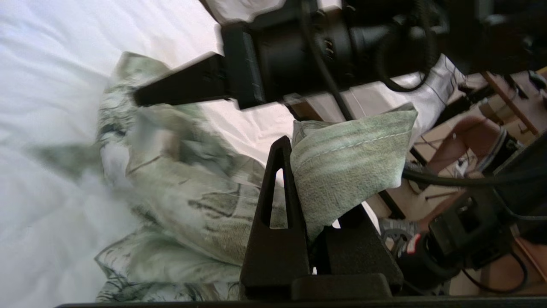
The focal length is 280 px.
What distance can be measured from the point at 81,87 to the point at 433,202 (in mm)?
1871

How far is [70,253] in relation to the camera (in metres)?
0.315

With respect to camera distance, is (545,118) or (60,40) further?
(545,118)

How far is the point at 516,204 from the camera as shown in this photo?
13.82 inches

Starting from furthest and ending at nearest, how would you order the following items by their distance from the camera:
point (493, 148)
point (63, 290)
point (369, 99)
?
point (493, 148) > point (369, 99) > point (63, 290)

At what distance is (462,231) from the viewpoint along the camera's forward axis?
0.413 m

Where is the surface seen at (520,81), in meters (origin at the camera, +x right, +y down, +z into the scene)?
(0.928, -0.276, 1.028)

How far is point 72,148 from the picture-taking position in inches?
14.36

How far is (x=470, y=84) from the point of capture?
1250mm

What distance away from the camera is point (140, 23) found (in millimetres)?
508

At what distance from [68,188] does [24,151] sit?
0.226 ft

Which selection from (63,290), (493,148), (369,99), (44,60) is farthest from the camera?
(493,148)

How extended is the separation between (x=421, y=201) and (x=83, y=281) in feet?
5.777

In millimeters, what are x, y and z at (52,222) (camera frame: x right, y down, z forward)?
(-257, 79, 321)

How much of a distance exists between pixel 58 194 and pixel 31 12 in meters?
0.295

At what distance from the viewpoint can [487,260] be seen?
0.410 m

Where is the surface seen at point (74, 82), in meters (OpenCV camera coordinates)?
(-0.291, -0.106, 0.404)

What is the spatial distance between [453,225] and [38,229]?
56.1cm

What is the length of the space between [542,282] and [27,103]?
1.819m

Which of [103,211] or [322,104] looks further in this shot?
[322,104]

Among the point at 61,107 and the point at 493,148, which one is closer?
the point at 61,107

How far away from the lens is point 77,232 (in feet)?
1.076

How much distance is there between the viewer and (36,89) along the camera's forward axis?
14.78 inches
